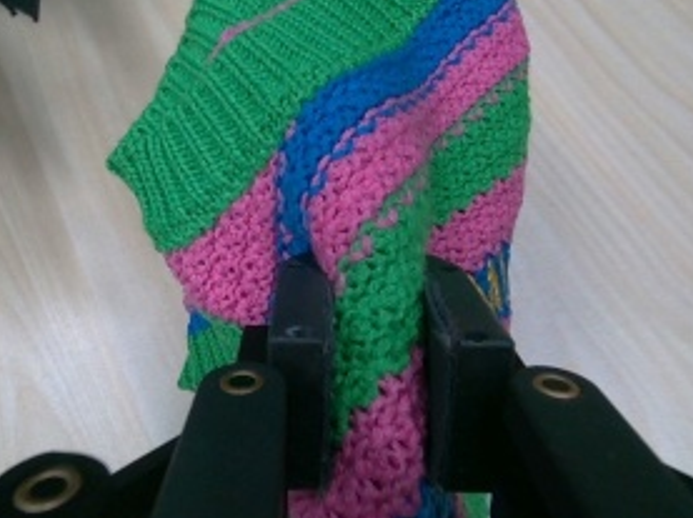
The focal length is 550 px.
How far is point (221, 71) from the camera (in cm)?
10.6
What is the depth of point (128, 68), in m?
0.27
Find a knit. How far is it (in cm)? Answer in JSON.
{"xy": [326, 138], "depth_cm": 9.0}
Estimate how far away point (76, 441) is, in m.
0.20
